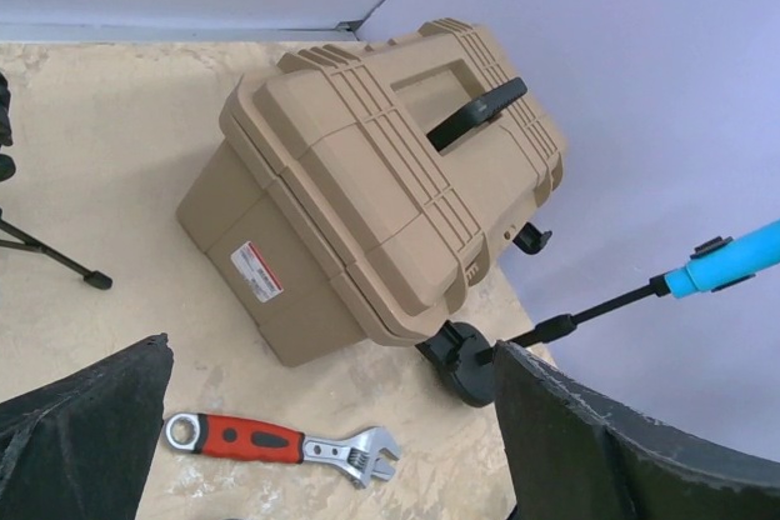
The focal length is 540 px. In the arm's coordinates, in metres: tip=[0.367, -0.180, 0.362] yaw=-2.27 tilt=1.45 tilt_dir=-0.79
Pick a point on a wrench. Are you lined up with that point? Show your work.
Wrench: pixel (229, 438)
Spot straight below the gripper: (60, 512)
Gap right in the image ≈ 0.116 m
Gap up in the image ≈ 0.069 m
Image right, in the arm's axes = (cos(yaw), sin(yaw)) = (cos(-2.27), sin(-2.27)) = (-0.644, -0.765)
Image up, in the arm's axes = (-sin(yaw), cos(yaw)) = (0.765, -0.644)
Move = gap right × image right + gap up × image up = 0.116 × (-0.644, -0.765) + 0.069 × (0.765, -0.644) = (-0.022, -0.133) m
Goal = tip + move = (0.367, -0.180) + (-0.022, -0.133) = (0.345, -0.313) m
Distance to move = √((-0.022)² + (-0.133)²) = 0.135 m
Lined up (within 0.02 m)? 0.135 ≥ 0.02, so no
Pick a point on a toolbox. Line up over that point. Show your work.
Toolbox: pixel (350, 223)
Spot straight below the gripper: (60, 512)
Gap right in the image ≈ 0.110 m
Gap up in the image ≈ 0.185 m
Image right, in the arm's axes = (cos(yaw), sin(yaw)) = (cos(-2.27), sin(-2.27)) = (-0.644, -0.765)
Image up, in the arm's axes = (-sin(yaw), cos(yaw)) = (0.765, -0.644)
Move = gap right × image right + gap up × image up = 0.110 × (-0.644, -0.765) + 0.185 × (0.765, -0.644) = (0.071, -0.203) m
Goal = tip + move = (0.367, -0.180) + (0.071, -0.203) = (0.438, -0.383) m
Distance to move = √(0.071² + (-0.203)²) = 0.215 m
Already lined up (within 0.02 m)? 0.215 ≥ 0.02, so no
